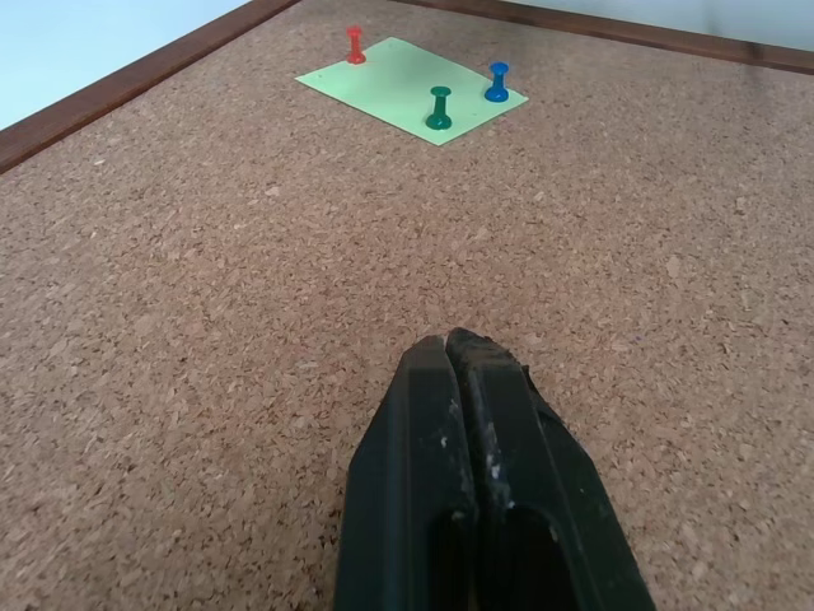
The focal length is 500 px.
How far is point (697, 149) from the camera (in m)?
0.163
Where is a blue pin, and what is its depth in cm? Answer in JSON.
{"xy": [496, 83], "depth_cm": 17.8}
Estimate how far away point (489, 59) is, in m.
0.205
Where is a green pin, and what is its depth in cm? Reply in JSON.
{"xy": [439, 107], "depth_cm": 16.6}
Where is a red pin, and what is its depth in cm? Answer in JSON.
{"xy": [354, 43], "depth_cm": 19.9}
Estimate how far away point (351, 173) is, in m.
0.150
